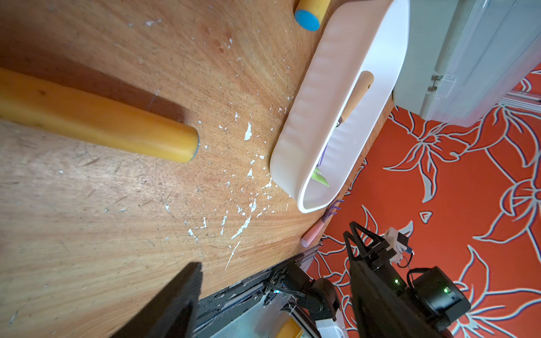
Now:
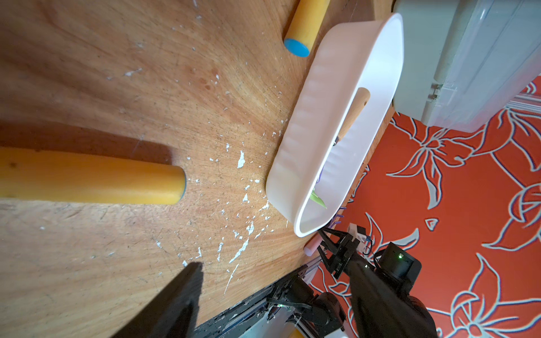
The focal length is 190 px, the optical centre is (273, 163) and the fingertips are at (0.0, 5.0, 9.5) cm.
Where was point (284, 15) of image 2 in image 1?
out of view
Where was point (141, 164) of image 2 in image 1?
[158, 117]
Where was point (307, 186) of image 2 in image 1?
[311, 162]
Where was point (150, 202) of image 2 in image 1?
[164, 156]
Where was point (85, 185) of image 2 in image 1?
[106, 126]
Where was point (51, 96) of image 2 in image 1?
[76, 34]
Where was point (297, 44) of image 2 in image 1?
[308, 15]
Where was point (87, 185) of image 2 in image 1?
[108, 127]
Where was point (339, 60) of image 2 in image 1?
[347, 37]
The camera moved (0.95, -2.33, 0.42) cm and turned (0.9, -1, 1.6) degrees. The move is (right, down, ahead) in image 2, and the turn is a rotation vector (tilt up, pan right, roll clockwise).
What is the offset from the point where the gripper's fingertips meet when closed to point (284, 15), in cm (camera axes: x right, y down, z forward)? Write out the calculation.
In image 1: out of view, so can't triangulate
Depth ≈ 16.3 cm
Right of the camera ≈ 0.9 cm
Down from the camera ≈ -11.9 cm
Offset = (right, down, depth) − fingertips = (0.9, -11.9, 16.3) − (0.0, 5.0, 9.5) = (0.9, -16.9, 6.8) cm
Between the fingers? no
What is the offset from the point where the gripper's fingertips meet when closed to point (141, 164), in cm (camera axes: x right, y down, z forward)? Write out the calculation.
In image 1: (158, 117)
Lens distortion: small
Without the rotation = (158, 117) rotated by (-0.9, 1, -1.6) degrees = (162, 124)
Parallax in y = 124 − 164 = -40 px
Pixels from centre = 124 − 163 = -39 px
Depth = (focal length × move down − pixels from centre × move ahead) ÷ parallax = (190 × (-2.33) − (-39) × 0.42) ÷ (-40) = (-442.7 − (-16.38)) ÷ (-40) = -426.32 ÷ (-40) = 10.7 cm
Right of the camera = (x − centre x) × depth ÷ focal length = (141 − 273) × 10.7 ÷ 190 = -7.4 cm
Down from the camera = (y − centre y) × depth ÷ focal length = (164 − 163) × 10.7 ÷ 190 = 0.1 cm
Offset = (right, down, depth) − fingertips = (-7.4, 0.1, 10.7) − (0.0, 5.0, 9.5) = (-7.4, -4.9, 1.2) cm
Between the fingers? no
